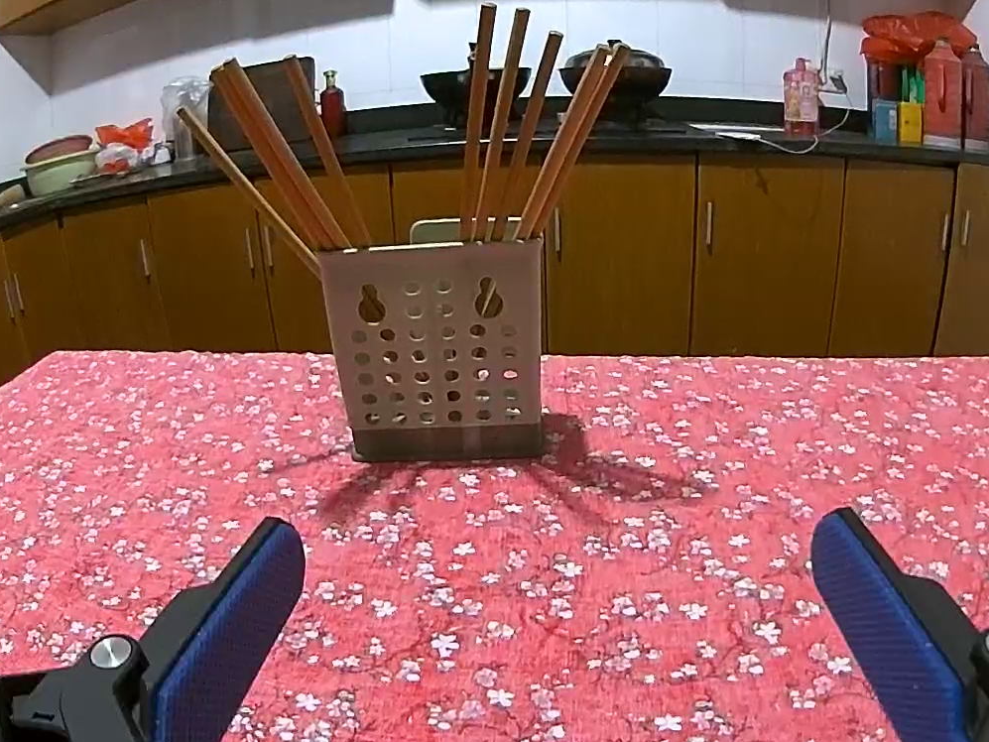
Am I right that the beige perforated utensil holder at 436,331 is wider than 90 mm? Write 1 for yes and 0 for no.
1
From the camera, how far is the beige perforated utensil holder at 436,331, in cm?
36.3 cm
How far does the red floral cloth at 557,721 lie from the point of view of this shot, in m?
0.212 m
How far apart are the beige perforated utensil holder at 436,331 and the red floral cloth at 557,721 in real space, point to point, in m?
0.230 m
